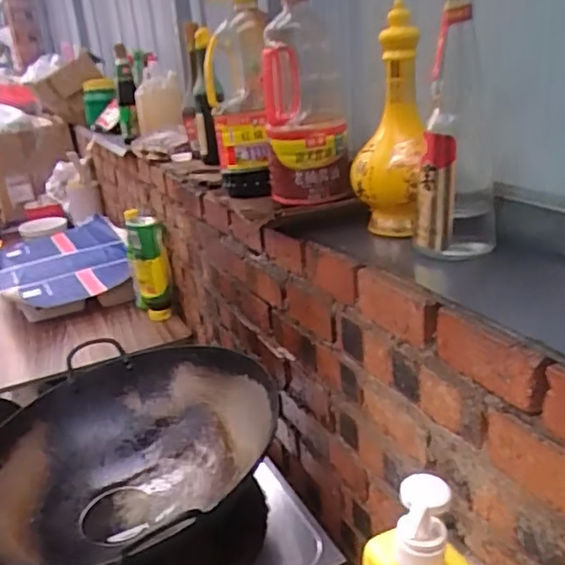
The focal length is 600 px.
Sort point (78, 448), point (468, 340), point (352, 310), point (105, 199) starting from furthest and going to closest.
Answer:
1. point (105, 199)
2. point (78, 448)
3. point (352, 310)
4. point (468, 340)

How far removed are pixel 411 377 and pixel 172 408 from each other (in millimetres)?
528

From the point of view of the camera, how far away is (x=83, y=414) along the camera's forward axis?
1016 mm

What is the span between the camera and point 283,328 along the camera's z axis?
33.95 inches

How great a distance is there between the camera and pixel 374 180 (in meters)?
0.681

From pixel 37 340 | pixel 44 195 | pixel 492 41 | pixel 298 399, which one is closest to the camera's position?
pixel 492 41

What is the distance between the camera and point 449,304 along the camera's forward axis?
1.749ft

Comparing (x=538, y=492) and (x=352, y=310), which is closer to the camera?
(x=538, y=492)

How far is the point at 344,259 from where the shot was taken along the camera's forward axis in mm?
684

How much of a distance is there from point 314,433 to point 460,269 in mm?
361

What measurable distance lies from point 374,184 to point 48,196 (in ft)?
6.181

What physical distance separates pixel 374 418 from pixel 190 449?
0.388 metres

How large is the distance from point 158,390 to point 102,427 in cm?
10.8

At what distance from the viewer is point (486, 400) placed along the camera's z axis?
1.639 ft

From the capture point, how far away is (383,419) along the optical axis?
661mm

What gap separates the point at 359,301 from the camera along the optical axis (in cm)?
65.4

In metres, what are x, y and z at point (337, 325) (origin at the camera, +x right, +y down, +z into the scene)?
(0.065, 0.051, 0.712)

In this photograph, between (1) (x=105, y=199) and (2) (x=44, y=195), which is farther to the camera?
(2) (x=44, y=195)

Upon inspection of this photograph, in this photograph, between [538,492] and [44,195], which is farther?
[44,195]

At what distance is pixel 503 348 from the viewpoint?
1.526 feet

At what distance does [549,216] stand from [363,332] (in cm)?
22.6

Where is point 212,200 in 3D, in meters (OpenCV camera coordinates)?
(-0.120, -0.141, 1.047)

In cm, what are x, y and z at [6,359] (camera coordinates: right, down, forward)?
(-62.4, 17.5, 137.4)
